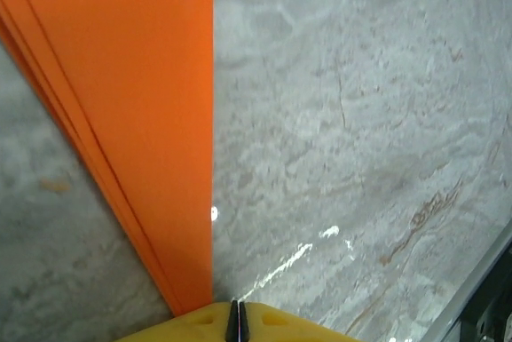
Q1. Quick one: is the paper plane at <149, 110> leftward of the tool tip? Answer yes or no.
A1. yes

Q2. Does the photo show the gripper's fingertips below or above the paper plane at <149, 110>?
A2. below

